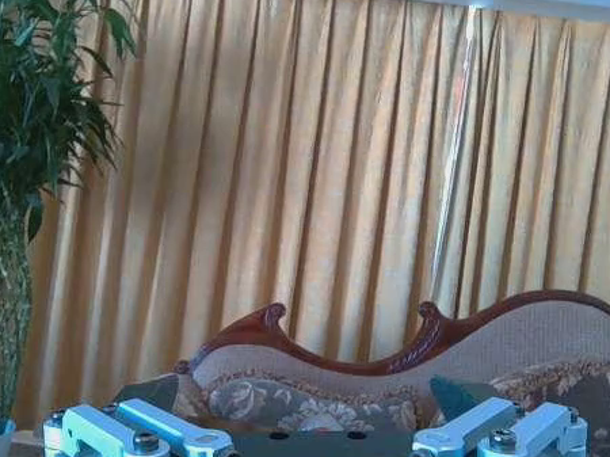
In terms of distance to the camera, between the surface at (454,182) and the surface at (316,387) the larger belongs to the surface at (454,182).
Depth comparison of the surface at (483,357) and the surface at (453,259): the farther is the surface at (453,259).
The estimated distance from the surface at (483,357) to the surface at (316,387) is 0.62 meters.
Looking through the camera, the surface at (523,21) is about 2.65 meters away.
